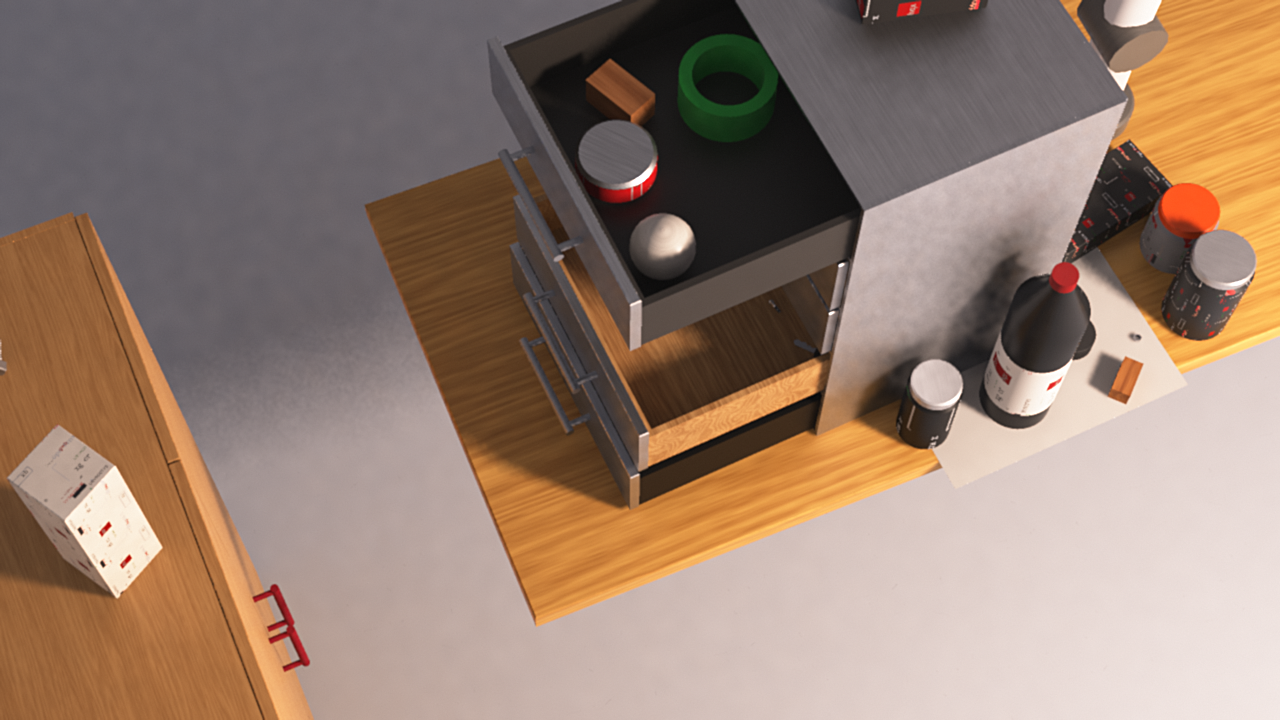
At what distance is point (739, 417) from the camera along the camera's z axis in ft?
7.442

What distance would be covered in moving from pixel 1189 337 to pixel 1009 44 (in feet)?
2.007

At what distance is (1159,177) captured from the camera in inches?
99.56

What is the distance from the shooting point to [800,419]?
236.3 cm

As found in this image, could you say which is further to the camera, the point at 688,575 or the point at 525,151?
the point at 688,575

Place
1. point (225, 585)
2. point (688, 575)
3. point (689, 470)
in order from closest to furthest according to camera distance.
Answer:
point (225, 585)
point (689, 470)
point (688, 575)

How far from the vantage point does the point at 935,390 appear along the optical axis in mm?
2297

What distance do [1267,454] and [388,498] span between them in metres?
1.460

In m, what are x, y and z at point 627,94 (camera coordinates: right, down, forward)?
(-0.013, -0.277, 2.066)

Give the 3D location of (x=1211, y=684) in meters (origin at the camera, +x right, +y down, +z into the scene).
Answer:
(0.900, 0.511, 3.124)

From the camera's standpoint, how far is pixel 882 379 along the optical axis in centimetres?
234.5

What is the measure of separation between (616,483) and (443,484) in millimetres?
945

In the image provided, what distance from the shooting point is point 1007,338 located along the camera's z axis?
2.265 meters

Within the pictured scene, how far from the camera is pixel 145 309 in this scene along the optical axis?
340.5 cm

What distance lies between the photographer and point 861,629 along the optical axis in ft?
10.367

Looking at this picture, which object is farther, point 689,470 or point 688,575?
point 688,575

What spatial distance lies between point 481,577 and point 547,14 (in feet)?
3.647
